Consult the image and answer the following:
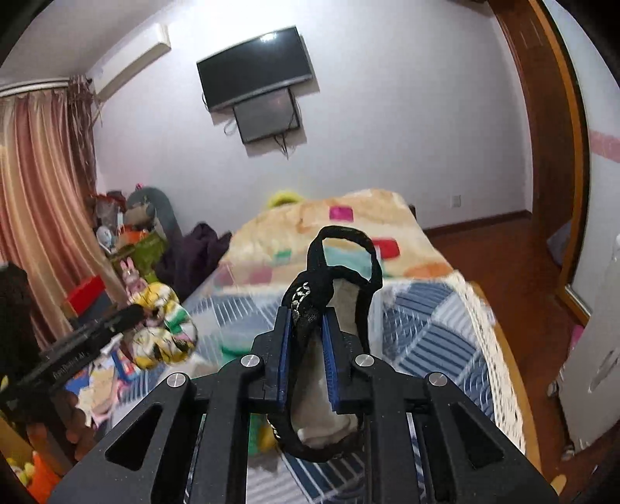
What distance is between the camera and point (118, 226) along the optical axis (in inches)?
56.84

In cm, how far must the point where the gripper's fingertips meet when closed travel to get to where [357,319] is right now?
3.4

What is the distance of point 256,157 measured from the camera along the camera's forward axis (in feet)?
4.908

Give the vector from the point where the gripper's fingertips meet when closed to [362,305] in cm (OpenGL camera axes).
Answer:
(3.7, 0.7, -1.6)

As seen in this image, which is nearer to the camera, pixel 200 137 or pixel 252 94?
pixel 252 94

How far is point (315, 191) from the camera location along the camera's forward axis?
1.580 m

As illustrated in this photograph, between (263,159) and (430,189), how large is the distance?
1185mm

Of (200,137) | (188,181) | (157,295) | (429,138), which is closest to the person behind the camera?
(157,295)

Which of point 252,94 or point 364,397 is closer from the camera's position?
point 364,397

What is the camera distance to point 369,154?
1431 millimetres

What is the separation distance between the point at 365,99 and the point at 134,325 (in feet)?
5.331

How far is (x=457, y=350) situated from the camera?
0.201m

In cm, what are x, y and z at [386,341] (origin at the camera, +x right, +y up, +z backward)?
(9.9, -10.0, -26.0)

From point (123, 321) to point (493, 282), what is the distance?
1.538 meters

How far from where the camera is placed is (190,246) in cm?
85.0

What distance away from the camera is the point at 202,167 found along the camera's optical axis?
153.9 cm

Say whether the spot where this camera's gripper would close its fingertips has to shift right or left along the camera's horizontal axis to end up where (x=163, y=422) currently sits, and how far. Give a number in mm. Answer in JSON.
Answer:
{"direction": "left", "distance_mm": 40}

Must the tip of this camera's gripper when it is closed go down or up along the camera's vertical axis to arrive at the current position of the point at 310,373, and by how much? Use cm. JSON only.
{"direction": "down", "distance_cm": 1.9}

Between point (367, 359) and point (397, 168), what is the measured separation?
163.2 cm

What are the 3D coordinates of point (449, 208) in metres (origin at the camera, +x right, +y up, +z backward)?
(1.105, 0.367, -1.536)

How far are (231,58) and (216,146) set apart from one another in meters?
0.654

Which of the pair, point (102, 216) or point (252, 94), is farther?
point (102, 216)

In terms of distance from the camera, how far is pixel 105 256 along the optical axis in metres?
1.401

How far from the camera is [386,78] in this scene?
1165 millimetres

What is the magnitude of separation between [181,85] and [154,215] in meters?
1.016

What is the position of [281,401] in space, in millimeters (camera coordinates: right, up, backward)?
(-7, -45, -66)

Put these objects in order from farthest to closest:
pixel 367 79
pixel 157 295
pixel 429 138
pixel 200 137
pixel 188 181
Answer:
pixel 188 181
pixel 200 137
pixel 429 138
pixel 367 79
pixel 157 295
